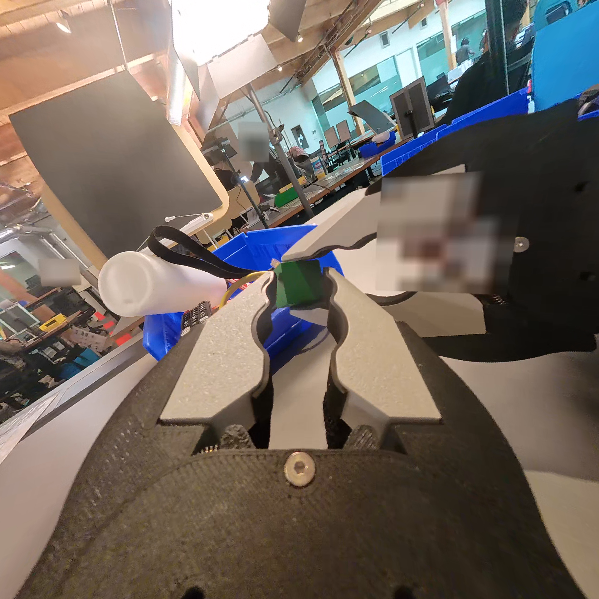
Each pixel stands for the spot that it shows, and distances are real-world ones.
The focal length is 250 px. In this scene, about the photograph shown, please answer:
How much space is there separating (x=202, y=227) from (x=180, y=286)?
0.342 metres

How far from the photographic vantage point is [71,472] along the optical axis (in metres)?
0.300

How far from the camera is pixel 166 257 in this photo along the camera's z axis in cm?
30.3

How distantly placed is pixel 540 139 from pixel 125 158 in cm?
72.3

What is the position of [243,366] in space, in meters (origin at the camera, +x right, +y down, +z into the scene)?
(-0.017, 0.021, 0.077)

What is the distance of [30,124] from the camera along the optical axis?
0.551 meters

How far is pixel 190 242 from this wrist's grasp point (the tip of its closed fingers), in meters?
0.231

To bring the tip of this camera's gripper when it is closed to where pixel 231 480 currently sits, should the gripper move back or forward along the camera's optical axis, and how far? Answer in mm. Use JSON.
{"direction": "back", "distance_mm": 104}

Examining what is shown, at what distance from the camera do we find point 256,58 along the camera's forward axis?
642 mm

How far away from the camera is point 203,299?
0.374 metres

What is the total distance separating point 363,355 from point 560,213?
0.085 meters

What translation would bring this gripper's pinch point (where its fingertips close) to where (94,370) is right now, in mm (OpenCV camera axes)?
(-471, 178, 426)

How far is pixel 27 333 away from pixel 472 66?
16.704 ft

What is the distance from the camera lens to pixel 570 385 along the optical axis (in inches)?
5.59

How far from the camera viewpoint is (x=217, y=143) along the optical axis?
5.151 feet

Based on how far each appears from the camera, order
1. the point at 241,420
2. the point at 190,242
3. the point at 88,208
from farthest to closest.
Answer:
the point at 88,208 → the point at 190,242 → the point at 241,420

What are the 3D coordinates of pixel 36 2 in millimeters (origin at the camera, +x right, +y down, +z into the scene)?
(-2229, -2520, 2129)

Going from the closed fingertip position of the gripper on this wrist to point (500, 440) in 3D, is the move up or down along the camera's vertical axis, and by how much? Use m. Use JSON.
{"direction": "down", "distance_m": 0.049}

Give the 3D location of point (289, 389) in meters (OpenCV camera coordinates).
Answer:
(-0.010, 0.087, 0.243)

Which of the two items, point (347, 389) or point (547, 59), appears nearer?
point (347, 389)

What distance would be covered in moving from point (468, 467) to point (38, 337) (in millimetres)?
4828

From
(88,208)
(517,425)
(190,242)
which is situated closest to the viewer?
(517,425)

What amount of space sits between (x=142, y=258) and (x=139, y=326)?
165.0 centimetres

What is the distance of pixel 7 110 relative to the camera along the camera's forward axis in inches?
117.74

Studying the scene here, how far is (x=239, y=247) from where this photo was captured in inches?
20.28

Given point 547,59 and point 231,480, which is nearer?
point 231,480

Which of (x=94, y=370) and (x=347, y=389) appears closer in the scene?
(x=347, y=389)
